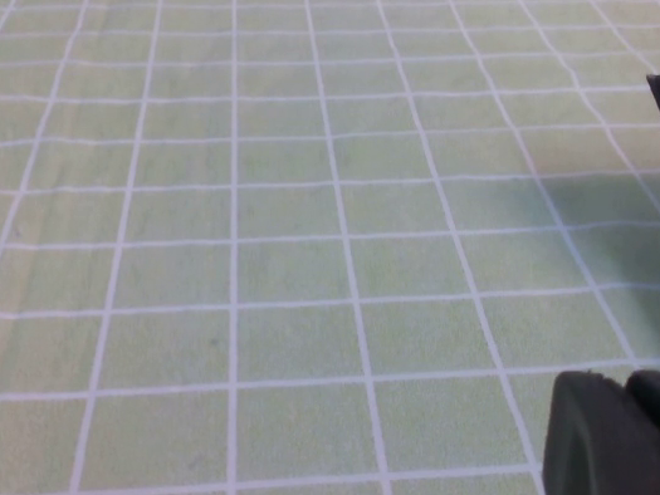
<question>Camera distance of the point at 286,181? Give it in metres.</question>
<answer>I'd estimate 0.360 metres.</answer>
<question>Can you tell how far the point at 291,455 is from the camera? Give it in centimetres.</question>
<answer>24.6 centimetres or so.</answer>
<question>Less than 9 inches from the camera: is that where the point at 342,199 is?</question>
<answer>no</answer>
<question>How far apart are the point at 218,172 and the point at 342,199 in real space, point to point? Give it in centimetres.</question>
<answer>6.2 centimetres or so.</answer>
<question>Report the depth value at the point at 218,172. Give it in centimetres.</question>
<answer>It's roughly 36.3 centimetres from the lens.</answer>
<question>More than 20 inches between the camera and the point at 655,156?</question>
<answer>no</answer>
